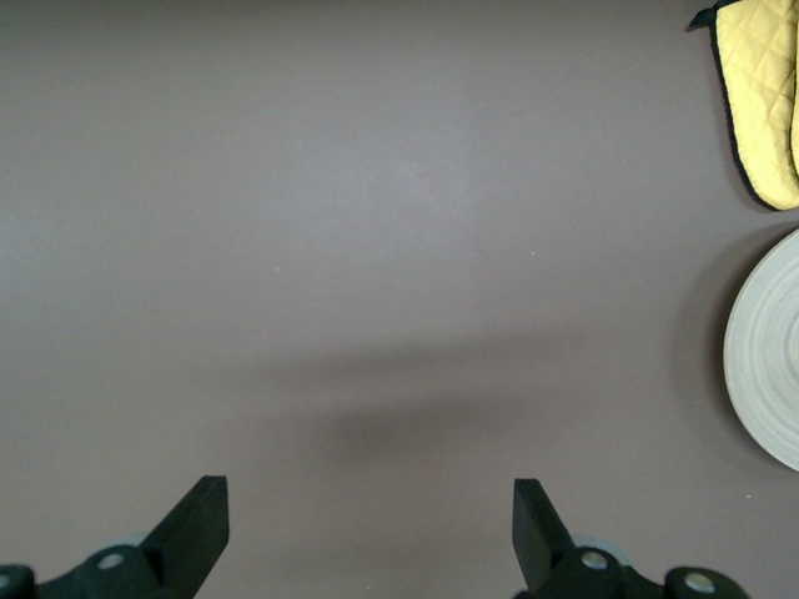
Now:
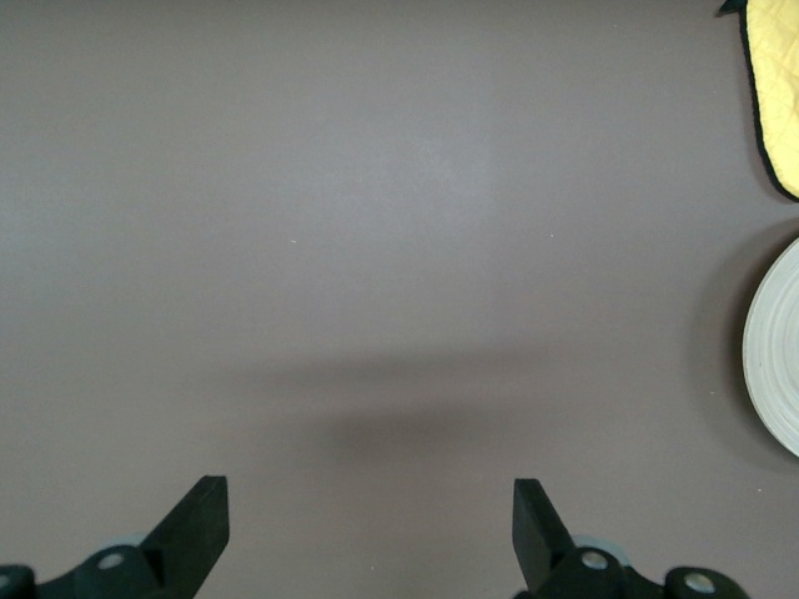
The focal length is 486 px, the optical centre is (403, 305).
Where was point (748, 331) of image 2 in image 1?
[729, 337]
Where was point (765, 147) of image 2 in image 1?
[741, 159]
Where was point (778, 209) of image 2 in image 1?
[755, 218]
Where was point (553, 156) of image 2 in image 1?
[532, 173]
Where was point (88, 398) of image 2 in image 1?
[82, 425]
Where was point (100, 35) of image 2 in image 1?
[81, 69]
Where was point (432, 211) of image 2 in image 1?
[414, 231]
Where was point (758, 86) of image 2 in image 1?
[731, 99]
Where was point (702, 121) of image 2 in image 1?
[677, 134]
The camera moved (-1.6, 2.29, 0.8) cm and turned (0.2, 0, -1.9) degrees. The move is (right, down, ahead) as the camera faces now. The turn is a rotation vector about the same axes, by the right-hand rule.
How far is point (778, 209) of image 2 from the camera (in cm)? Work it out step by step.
Same point in image 1: (755, 218)
Lens distortion: small
Without the rotation = (755, 218) rotated by (-0.2, 0, 1.9) degrees = (757, 231)
Shift in y = 231 − 209 = 22 px
Pixels from centre = 231 − 305 = -74 px
Depth = (focal length × move down − pixels from centre × move ahead) ÷ shift = (486 × 2.29 − (-74) × 0.8) ÷ 22 = (1112.94 − (-59.2)) ÷ 22 = 1172.14 ÷ 22 = 53.3 cm
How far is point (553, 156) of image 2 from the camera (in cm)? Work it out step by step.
Same point in image 1: (532, 173)
Lens distortion: small
Without the rotation = (532, 173) rotated by (-0.2, 0, 1.9) degrees = (536, 179)
Shift in y = 179 − 156 = 23 px
Pixels from centre = 179 − 305 = -126 px
Depth = (focal length × move down − pixels from centre × move ahead) ÷ shift = (486 × 2.29 − (-126) × 0.8) ÷ 23 = (1112.94 − (-100.8)) ÷ 23 = 1213.74 ÷ 23 = 52.8 cm
